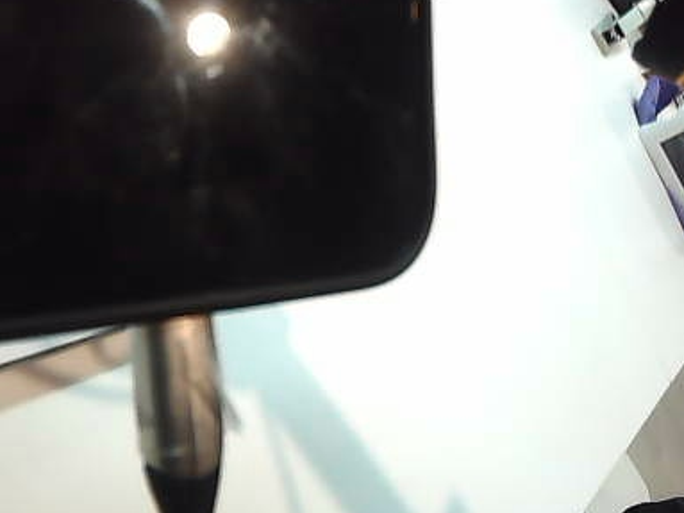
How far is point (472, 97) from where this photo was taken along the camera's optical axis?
2.142 ft

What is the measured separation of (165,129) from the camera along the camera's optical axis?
0.090 meters

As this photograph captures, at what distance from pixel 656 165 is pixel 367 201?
1.030 metres

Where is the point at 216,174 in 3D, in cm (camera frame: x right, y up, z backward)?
(-1.5, 1.0, -9.4)

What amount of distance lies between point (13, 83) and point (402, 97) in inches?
2.02

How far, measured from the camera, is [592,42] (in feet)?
3.499

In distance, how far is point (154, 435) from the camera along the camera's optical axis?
9.0 cm

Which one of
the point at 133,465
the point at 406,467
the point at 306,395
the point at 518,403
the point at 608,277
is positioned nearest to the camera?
the point at 133,465

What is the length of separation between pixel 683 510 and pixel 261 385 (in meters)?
1.319

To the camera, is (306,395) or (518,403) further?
(518,403)

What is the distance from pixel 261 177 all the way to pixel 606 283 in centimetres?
67.0

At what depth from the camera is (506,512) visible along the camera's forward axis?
1.437 ft

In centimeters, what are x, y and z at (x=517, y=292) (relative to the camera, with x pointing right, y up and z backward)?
(11.9, -2.5, -56.8)

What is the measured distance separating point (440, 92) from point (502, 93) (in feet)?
0.424

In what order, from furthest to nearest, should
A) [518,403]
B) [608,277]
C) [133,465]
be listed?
[608,277] > [518,403] > [133,465]

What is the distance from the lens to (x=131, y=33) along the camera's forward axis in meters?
0.087

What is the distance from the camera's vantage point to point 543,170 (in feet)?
2.350

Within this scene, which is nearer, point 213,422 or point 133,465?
point 213,422

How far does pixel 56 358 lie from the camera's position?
10.06 inches

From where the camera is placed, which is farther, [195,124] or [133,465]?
[133,465]

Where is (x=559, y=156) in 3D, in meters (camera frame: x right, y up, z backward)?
(0.198, 0.091, -0.768)

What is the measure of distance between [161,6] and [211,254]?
28 millimetres

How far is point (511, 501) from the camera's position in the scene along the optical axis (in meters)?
0.449
